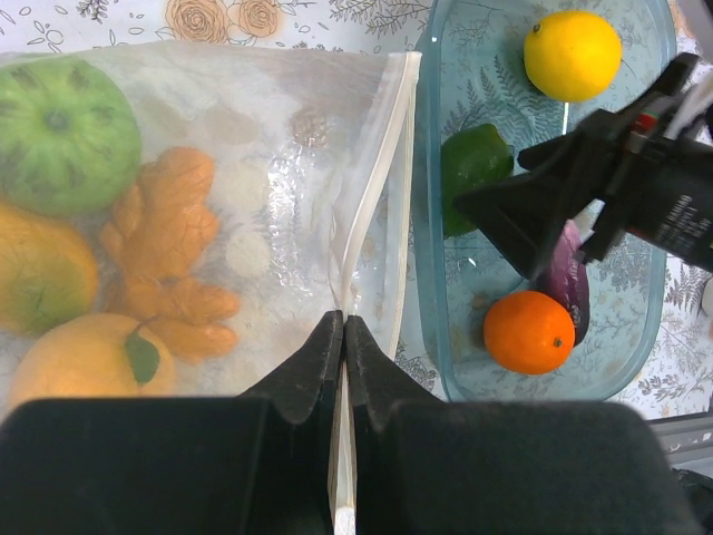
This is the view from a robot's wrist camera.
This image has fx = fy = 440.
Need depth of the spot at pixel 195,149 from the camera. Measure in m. Depth: 0.280 m.
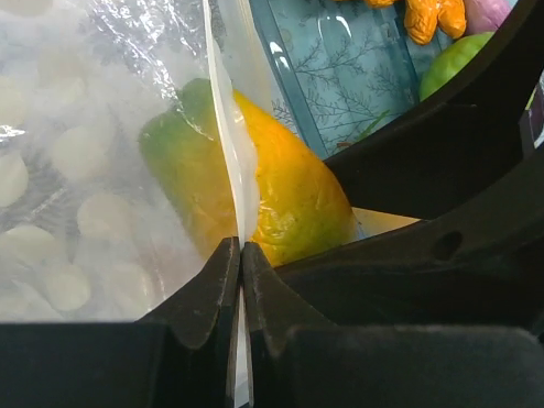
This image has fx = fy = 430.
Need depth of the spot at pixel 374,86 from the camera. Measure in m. Depth: 0.344 m.
